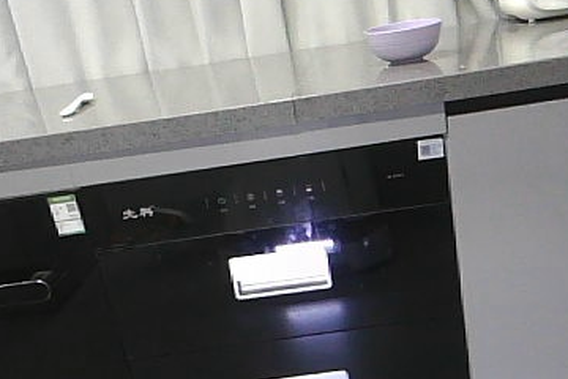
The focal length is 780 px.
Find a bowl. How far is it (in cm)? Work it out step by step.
Position in the image: (406, 40)
Edges: (371, 47), (439, 35)
Span in the image = √((439 - 371)² + (47 - 35)²) = 69 px
True span ≈ 11.4 cm
Depth = focal length · true span / span in the image = 780 · 11.4 / 69 = 128.9 cm
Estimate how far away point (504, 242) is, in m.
1.264
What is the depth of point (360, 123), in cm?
118.7
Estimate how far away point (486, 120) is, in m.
1.186
